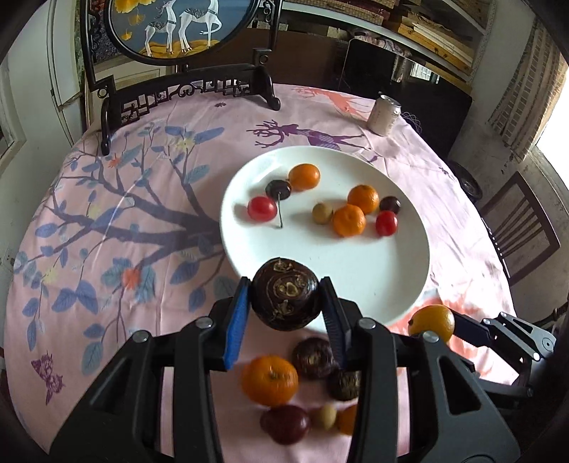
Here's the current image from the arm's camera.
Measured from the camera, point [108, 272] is 18 cm away.
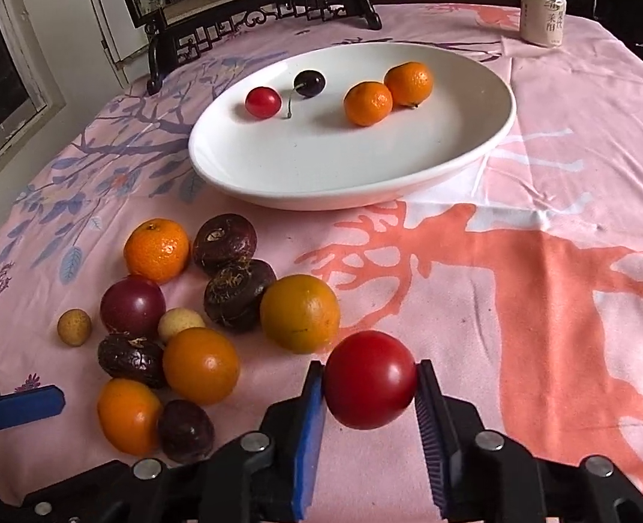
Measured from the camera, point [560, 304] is 15 cm away.
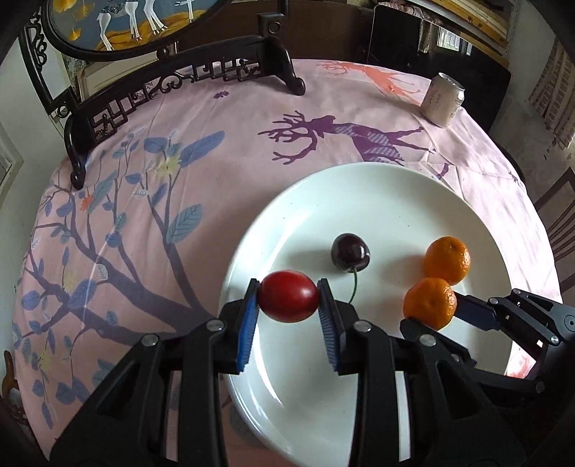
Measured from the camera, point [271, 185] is 20 cm away.
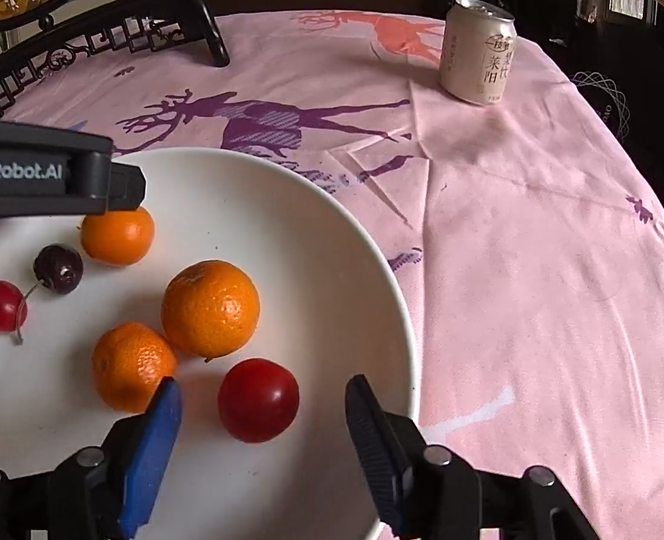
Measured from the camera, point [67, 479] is 5 cm away.
